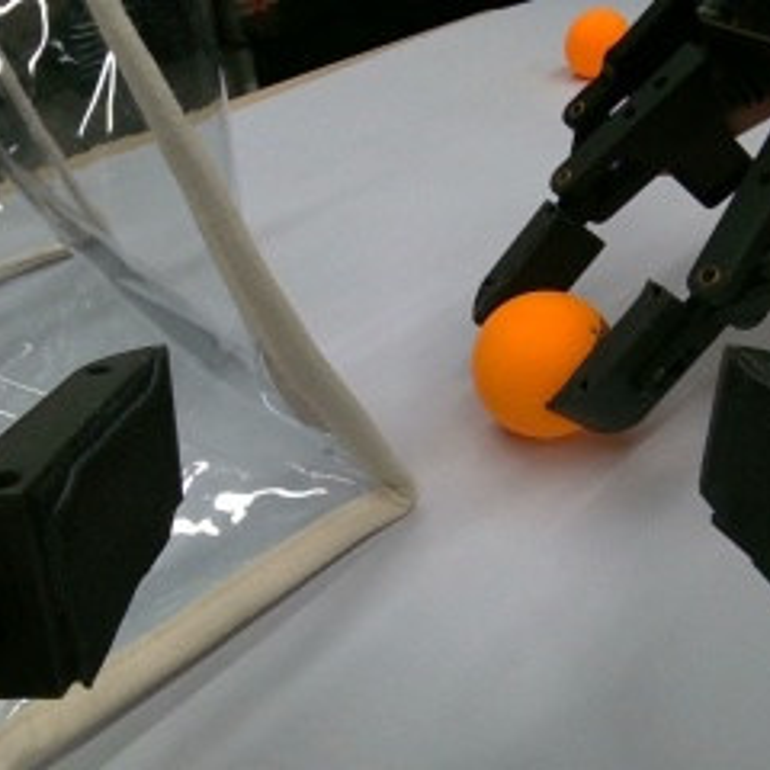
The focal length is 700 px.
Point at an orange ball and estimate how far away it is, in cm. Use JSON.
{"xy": [537, 335], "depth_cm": 17.6}
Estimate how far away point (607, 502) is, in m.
0.181
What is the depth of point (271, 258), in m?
0.310
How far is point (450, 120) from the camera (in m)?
0.424
